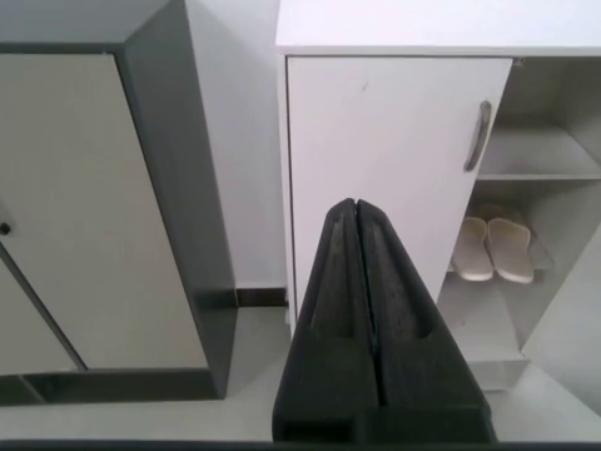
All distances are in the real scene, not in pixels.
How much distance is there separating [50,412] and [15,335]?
0.30m

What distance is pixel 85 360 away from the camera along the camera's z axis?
89.3 centimetres

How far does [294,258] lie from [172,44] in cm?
38.7

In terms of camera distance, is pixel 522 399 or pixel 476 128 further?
pixel 522 399

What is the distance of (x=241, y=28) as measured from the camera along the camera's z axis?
2.463ft

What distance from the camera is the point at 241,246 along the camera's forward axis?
3.601 ft

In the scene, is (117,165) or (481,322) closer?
(117,165)

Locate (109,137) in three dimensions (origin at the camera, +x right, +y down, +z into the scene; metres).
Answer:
(-0.247, -0.114, 0.544)

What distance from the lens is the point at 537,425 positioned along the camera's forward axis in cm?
96.7

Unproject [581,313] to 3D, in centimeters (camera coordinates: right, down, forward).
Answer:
(54.8, 17.2, 76.7)

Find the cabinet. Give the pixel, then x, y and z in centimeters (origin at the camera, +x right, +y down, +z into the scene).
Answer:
[400, 162], at (13.8, -8.8, 57.0)

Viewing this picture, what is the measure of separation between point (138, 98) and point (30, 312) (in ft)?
1.68

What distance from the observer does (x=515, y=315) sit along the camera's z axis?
3.165ft

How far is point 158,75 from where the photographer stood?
23.10 inches

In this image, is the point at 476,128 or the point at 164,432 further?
the point at 164,432

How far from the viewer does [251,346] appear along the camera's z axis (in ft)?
3.75

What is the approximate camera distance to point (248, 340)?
3.789 ft

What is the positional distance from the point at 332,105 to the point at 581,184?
52.0 centimetres
